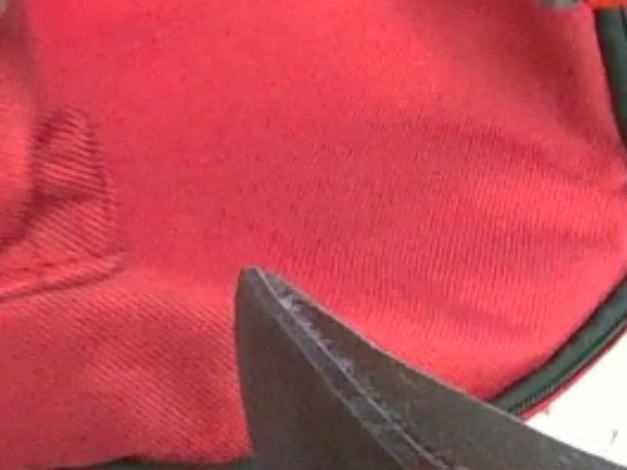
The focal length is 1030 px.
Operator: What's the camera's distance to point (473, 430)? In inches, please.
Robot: 3.7in
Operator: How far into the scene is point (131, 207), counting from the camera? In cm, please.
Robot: 24.1cm
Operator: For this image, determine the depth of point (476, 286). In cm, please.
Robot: 27.2cm
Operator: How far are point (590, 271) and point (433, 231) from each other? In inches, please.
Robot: 1.6in
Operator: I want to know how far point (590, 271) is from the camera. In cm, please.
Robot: 28.4cm
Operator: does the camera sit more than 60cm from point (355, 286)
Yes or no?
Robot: no
